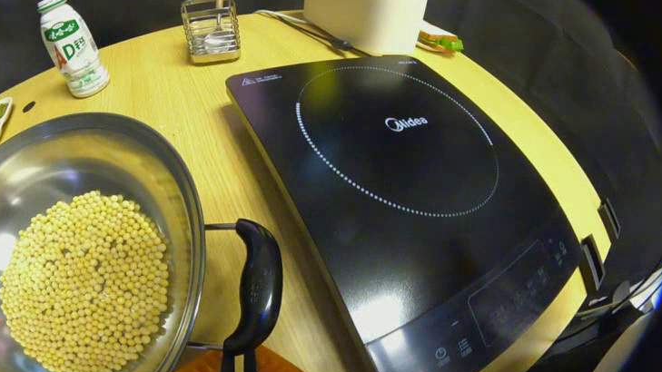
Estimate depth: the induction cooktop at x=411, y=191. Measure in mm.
210 millimetres
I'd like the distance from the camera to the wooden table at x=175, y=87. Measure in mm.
328 millimetres
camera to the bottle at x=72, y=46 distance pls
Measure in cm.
22.5 centimetres
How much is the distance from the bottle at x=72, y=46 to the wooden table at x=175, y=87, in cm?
16.9 centimetres
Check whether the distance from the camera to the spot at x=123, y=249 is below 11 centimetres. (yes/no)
No
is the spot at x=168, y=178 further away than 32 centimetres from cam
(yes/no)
No
